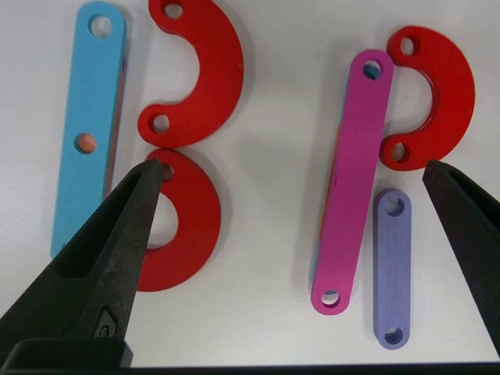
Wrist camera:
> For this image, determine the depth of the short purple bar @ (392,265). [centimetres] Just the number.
17.4
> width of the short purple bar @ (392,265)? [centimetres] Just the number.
2.0
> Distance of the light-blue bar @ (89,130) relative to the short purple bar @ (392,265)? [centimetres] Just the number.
16.0
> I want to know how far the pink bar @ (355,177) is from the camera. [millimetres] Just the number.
160
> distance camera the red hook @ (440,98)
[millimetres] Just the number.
162
